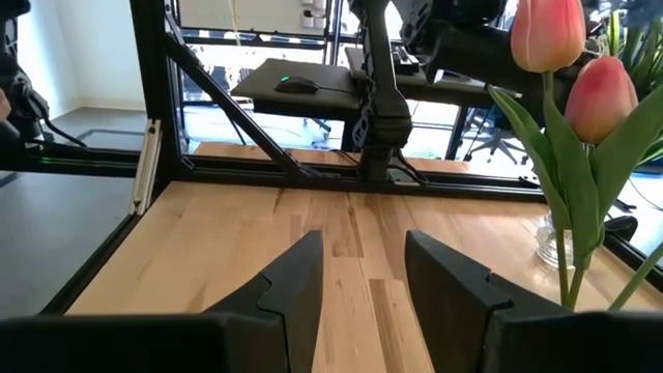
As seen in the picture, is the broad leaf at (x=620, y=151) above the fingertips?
Yes
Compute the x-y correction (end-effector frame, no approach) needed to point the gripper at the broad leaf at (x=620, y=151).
13.2 cm right and 1.3 cm up
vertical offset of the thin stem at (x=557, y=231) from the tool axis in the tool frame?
3.7 cm down
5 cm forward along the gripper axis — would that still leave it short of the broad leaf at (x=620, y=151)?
Yes
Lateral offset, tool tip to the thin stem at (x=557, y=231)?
11.8 cm right
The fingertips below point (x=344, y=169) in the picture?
Yes
